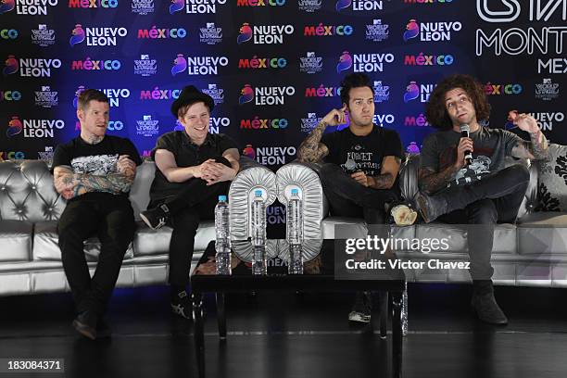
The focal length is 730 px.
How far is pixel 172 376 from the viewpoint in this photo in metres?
2.85

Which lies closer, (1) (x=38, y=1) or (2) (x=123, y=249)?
(2) (x=123, y=249)

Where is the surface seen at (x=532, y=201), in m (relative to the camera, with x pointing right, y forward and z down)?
(1.46, 4.28, 0.07)

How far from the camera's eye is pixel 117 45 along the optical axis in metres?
5.35

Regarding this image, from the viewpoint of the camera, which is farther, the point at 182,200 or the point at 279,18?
the point at 279,18

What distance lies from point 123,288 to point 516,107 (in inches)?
121

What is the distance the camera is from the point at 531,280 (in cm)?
377

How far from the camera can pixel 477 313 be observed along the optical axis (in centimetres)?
359

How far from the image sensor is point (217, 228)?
3143 mm

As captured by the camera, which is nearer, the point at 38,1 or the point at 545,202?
the point at 545,202

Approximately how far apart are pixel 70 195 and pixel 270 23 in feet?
7.07

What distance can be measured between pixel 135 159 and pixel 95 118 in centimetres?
32

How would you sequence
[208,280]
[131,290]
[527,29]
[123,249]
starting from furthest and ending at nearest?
[527,29] > [131,290] > [123,249] > [208,280]

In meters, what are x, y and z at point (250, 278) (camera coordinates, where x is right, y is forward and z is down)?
(-0.12, 2.67, 0.33)

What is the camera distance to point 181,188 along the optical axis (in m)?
3.99

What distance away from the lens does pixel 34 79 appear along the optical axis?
5371 millimetres

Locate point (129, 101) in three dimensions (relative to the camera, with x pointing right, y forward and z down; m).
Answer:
(-1.14, 5.41, -0.65)

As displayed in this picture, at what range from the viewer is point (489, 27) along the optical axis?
5.22 metres

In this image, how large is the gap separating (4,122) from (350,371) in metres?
3.65

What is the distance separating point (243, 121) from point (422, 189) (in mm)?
1890

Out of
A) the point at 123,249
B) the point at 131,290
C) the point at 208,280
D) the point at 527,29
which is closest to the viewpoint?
the point at 208,280

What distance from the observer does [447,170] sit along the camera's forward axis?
385 cm

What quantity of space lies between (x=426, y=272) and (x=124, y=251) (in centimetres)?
158
